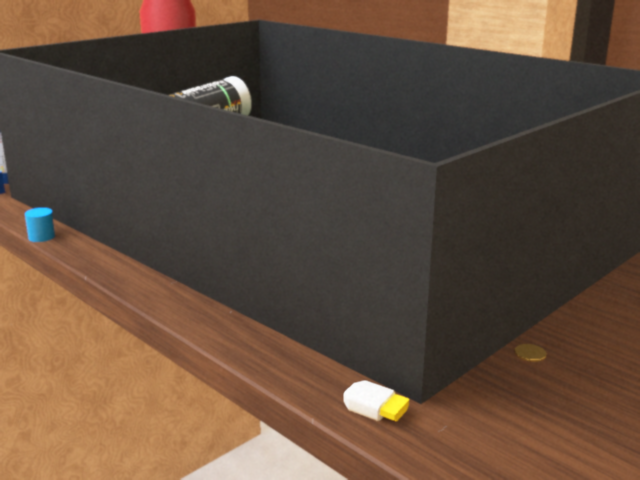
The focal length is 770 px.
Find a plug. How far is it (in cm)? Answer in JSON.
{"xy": [375, 401], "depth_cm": 50.8}
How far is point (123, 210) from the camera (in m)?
0.734
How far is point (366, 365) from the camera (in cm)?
55.4
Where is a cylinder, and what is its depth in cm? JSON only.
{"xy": [40, 224], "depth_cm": 77.8}
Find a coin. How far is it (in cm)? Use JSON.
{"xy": [530, 352], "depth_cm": 58.7}
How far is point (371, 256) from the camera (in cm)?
52.0
